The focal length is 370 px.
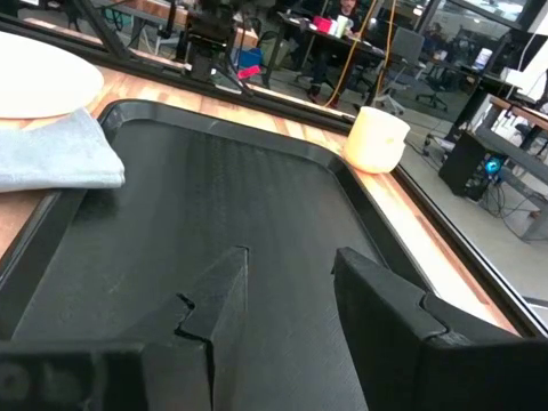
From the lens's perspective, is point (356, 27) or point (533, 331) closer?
point (533, 331)

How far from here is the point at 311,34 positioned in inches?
139.19

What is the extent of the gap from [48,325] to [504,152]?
371.0 cm

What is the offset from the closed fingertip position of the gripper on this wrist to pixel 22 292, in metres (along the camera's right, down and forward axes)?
(-0.166, 0.036, 0.118)

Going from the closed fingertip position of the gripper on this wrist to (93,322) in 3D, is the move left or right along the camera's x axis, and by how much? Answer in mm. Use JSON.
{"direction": "left", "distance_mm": 125}

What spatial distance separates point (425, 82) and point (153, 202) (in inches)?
176.43

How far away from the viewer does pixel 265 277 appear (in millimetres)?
328

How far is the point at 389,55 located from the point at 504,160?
1.50m

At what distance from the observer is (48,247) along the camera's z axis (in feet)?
0.87

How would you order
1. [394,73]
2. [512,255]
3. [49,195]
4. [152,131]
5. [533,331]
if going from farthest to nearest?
[394,73] > [512,255] > [152,131] > [533,331] > [49,195]

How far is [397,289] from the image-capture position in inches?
3.09

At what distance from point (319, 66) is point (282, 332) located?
373.0cm

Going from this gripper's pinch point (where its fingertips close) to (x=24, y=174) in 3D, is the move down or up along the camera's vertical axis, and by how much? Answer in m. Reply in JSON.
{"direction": "up", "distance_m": 0.044}

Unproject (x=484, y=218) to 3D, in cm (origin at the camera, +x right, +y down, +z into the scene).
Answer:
(172.9, 10.8, 307.7)

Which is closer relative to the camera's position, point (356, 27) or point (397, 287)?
point (397, 287)

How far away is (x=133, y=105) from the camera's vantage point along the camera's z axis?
505mm

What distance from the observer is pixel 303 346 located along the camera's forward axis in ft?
0.92

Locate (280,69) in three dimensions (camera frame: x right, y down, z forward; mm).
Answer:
(61, -1376, 3750)

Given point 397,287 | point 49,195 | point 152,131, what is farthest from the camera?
point 152,131

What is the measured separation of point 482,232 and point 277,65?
2.40m

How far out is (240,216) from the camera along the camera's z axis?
396mm

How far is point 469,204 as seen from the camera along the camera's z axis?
3.22 m

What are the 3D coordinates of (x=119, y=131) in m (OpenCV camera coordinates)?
(-0.196, -0.093, 0.465)

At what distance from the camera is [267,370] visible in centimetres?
25.2

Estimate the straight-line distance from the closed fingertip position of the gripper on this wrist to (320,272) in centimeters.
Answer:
25.9

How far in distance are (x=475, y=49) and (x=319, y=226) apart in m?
4.29
